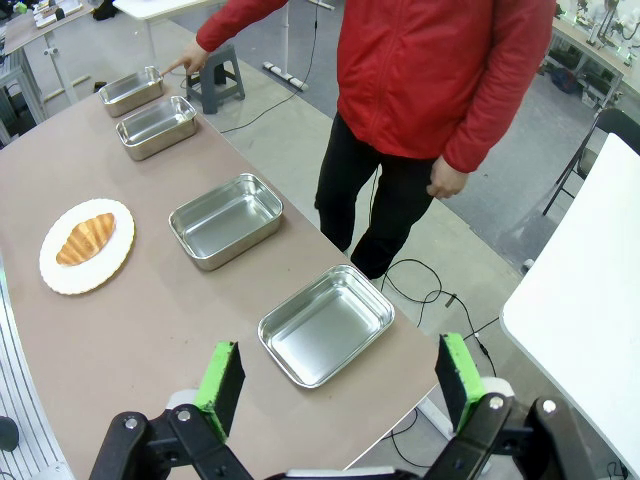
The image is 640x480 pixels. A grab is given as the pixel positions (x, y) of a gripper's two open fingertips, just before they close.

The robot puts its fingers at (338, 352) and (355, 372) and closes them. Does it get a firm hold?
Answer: Yes

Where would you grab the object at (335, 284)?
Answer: [[302, 283], [326, 306]]

